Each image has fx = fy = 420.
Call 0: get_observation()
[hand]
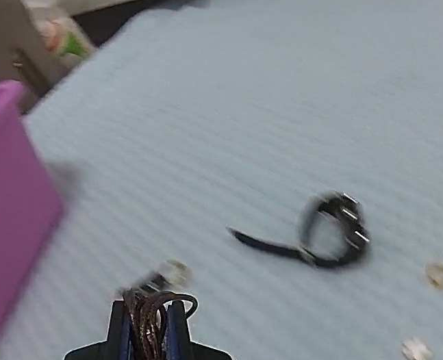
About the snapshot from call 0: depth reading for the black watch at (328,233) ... 0.407 meters.
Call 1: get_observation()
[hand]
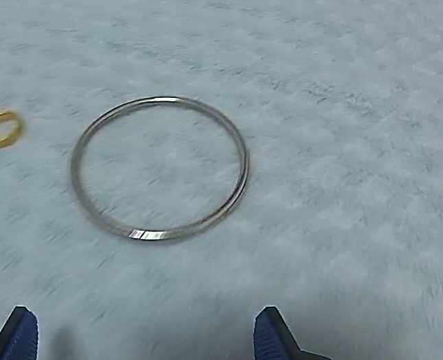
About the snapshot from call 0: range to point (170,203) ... 0.495 meters.
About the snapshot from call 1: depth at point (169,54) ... 0.206 meters.
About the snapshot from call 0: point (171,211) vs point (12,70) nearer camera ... Point (171,211).
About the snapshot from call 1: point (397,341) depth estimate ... 0.122 meters.
